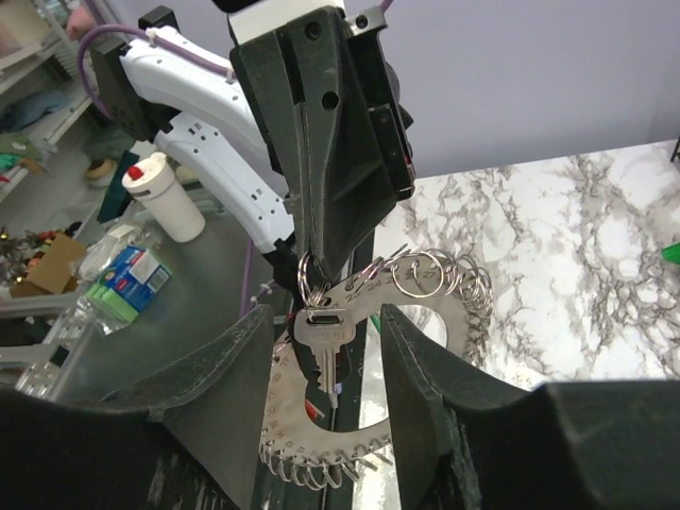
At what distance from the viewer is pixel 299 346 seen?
17.6 centimetres

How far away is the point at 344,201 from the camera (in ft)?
0.624

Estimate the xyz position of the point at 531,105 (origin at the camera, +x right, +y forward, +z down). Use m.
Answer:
(0.311, 0.680, -0.249)

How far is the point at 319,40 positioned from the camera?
7.30 inches

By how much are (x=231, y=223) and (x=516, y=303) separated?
22.14 inches

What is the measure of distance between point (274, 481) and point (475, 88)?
64.0cm

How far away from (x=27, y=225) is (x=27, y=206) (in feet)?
0.362

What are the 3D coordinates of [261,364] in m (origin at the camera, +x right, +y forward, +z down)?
(-0.024, 0.123, 0.032)

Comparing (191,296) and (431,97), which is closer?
(431,97)

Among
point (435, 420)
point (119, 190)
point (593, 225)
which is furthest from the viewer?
point (119, 190)

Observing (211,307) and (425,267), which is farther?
(211,307)

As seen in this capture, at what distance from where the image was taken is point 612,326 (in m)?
0.501

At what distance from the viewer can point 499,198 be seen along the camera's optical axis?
2.261 ft

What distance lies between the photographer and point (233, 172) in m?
0.511

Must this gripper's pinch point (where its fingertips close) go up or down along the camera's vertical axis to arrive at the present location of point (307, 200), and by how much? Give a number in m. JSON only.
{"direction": "up", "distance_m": 0.044}

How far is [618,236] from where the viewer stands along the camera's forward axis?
579 millimetres

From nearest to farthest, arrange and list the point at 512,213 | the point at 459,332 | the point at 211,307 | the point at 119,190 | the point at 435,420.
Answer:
the point at 435,420 → the point at 459,332 → the point at 512,213 → the point at 211,307 → the point at 119,190

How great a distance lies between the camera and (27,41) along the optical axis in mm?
1988

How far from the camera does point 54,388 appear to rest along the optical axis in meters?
0.694

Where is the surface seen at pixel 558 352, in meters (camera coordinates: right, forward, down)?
(0.260, 0.499, 0.114)

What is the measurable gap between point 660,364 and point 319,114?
0.490m

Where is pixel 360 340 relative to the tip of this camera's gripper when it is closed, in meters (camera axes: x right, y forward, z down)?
(0.031, 0.441, 0.098)

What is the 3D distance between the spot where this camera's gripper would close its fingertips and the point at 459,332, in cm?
8.1

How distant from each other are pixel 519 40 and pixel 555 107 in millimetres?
137

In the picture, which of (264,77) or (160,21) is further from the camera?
(160,21)

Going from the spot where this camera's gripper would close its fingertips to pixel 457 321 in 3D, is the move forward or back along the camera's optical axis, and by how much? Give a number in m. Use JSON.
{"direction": "forward", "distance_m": 0.046}

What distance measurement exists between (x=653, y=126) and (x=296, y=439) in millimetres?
788
